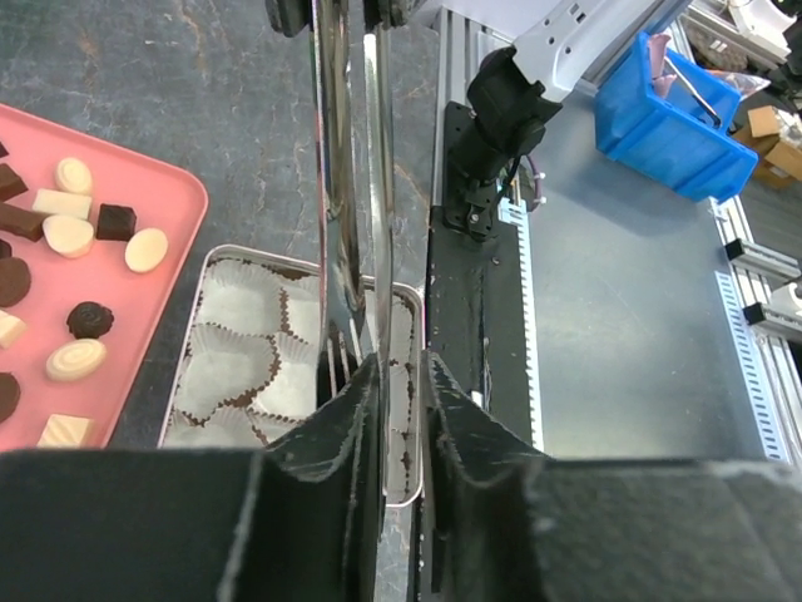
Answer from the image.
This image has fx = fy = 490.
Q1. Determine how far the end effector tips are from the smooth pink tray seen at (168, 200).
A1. 14.5 in

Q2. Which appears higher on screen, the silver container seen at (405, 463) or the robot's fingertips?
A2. the robot's fingertips

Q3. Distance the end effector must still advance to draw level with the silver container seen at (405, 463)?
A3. 2.8 in

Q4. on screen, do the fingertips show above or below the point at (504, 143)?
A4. below

